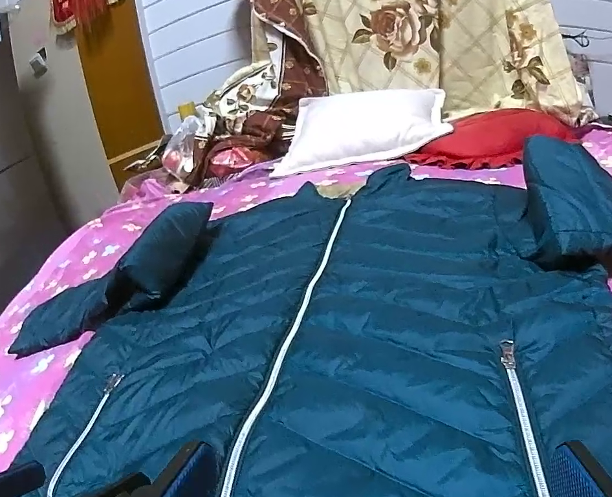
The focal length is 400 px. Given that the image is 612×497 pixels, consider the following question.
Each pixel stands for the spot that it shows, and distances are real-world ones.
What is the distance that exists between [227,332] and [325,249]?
17.9 cm

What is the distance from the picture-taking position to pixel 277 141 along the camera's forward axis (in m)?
1.144

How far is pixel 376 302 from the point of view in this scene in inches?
13.42

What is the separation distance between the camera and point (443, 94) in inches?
42.34

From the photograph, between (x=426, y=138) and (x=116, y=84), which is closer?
(x=426, y=138)

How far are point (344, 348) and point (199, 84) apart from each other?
1.373m

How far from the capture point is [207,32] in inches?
51.00

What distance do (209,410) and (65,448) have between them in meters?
0.156

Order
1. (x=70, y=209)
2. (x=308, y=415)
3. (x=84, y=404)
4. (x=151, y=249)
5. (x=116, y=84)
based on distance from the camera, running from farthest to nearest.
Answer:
1. (x=70, y=209)
2. (x=116, y=84)
3. (x=151, y=249)
4. (x=84, y=404)
5. (x=308, y=415)

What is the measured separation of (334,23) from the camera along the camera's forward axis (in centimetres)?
106.7

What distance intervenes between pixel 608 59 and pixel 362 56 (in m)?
0.841

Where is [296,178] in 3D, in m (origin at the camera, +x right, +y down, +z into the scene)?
(-0.024, -0.160, 0.897)

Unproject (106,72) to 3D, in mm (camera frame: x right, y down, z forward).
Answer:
(-845, -764, 1402)

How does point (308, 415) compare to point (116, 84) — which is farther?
point (116, 84)

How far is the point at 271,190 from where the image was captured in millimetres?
857

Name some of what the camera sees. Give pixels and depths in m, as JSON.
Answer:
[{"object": "white pillow", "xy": [361, 130], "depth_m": 0.928}, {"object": "red cushion", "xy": [491, 130], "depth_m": 0.779}]

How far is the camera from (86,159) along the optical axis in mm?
1625

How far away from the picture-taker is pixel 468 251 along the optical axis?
1.321 ft
